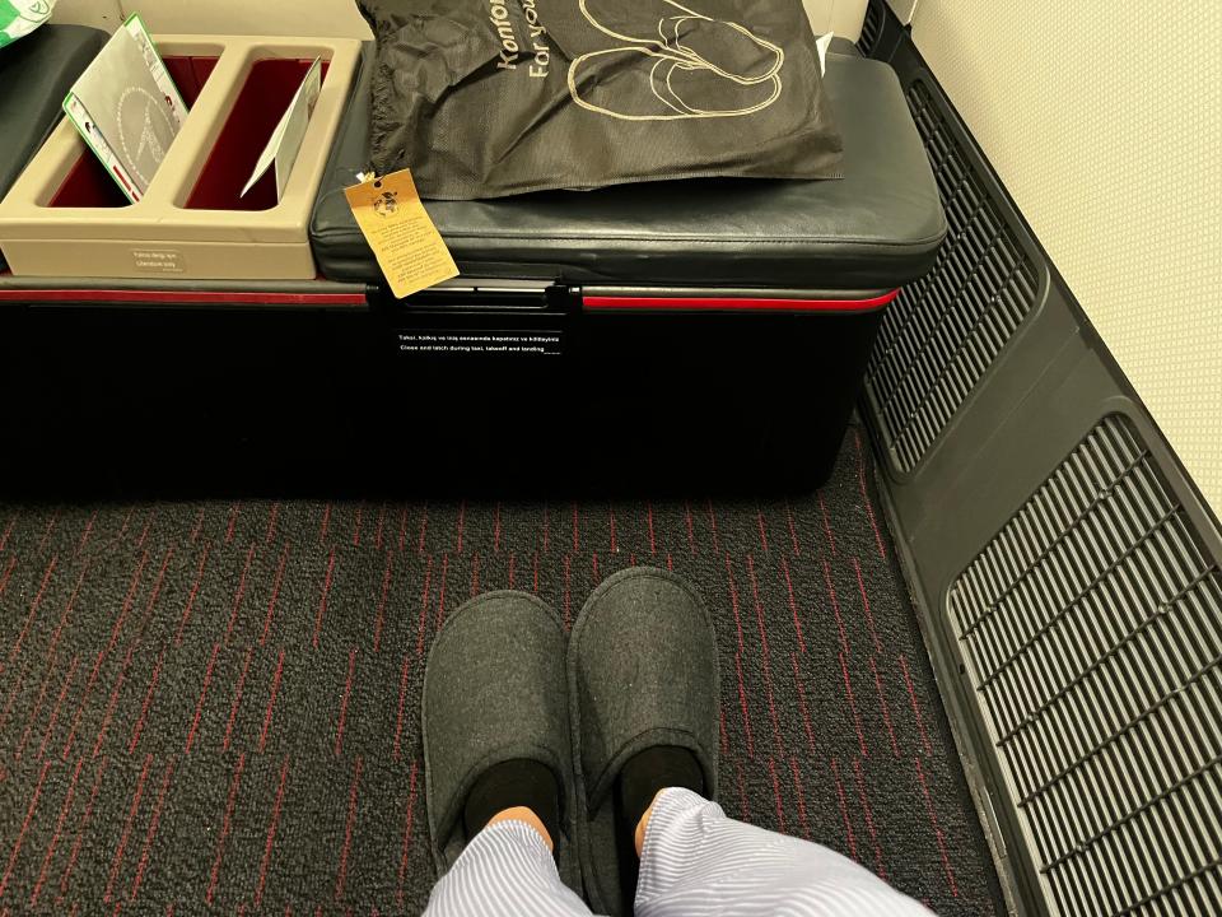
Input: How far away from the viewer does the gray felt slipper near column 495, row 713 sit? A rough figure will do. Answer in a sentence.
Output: In this image, the depth of the gray felt slipper near column 495, row 713 is roughly 85 centimetres.
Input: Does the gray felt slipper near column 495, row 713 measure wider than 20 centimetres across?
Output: no
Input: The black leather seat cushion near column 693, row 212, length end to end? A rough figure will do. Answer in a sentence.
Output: Along its longest axis, the black leather seat cushion near column 693, row 212 measures 45 centimetres.
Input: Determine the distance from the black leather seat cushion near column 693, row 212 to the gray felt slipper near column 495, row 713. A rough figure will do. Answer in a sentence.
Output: The gray felt slipper near column 495, row 713 lies at a distance from the black leather seat cushion near column 693, row 212 of about 41 centimetres.
